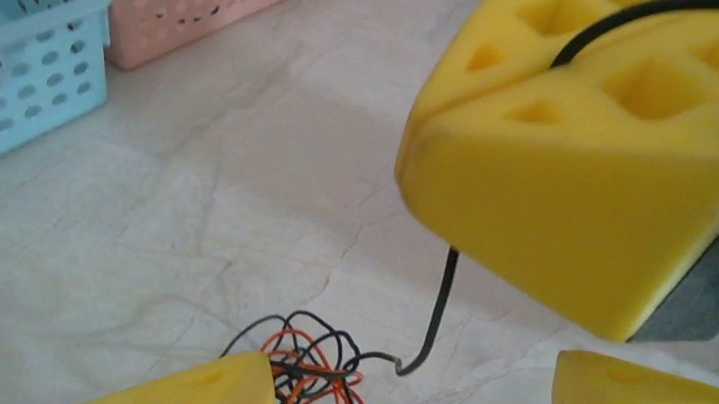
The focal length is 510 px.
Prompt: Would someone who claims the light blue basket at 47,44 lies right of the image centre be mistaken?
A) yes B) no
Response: A

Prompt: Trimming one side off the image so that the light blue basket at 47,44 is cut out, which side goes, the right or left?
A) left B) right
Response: A

